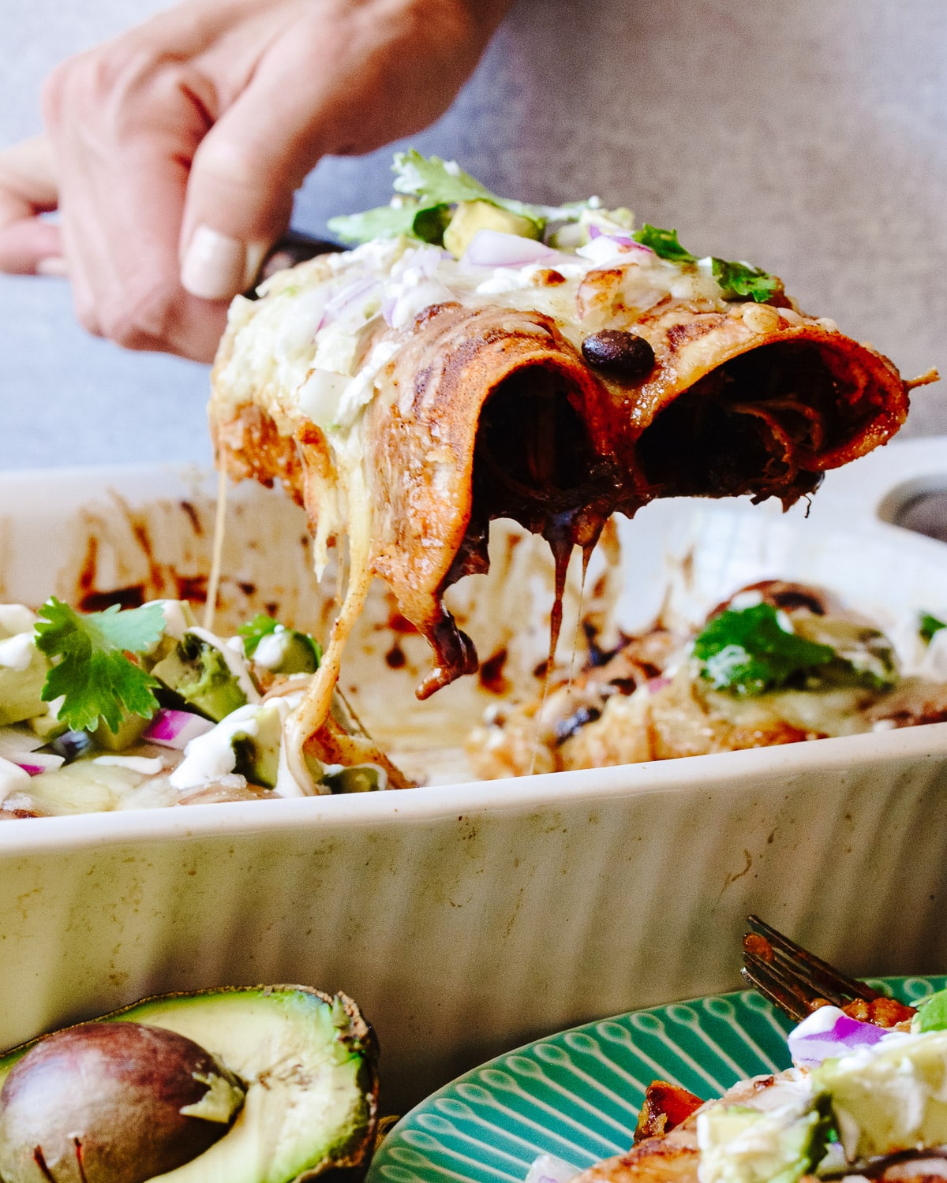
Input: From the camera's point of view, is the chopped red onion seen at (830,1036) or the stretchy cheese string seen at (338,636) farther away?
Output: stretchy cheese string
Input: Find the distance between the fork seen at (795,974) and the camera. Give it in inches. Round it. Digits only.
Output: 13
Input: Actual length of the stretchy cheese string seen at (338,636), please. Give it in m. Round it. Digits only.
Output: 0.06
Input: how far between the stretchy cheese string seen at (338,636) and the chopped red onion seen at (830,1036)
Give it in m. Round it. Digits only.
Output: 0.12
